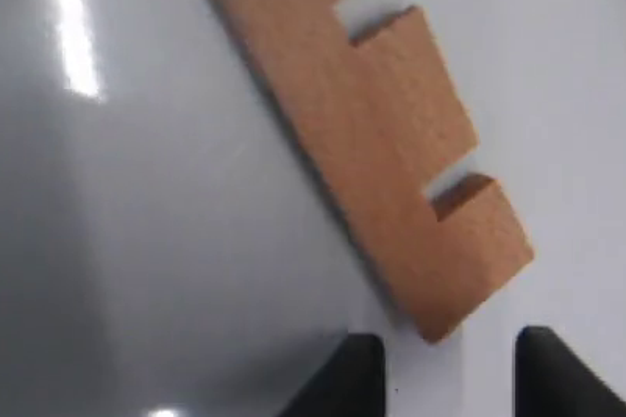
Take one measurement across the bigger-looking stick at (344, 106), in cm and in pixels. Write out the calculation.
Physical size ≈ 2.6 cm
Endpoints: (289, 134), (443, 57)
Size in the image = sqrt((443 - 289)^2 + (134 - 57)^2) = 172 px
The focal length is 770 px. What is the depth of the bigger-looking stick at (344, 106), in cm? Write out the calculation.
Depth = focal length * physical size / size in the image = 770 * 2.6 / 172 = 11.6 cm
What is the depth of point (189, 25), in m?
0.100
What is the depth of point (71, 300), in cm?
10.2
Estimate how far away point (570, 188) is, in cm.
14.7
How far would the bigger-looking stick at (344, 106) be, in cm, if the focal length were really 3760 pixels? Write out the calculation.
Depth = focal length * physical size / size in the image = 3760 * 2.6 / 172 = 56.8 cm
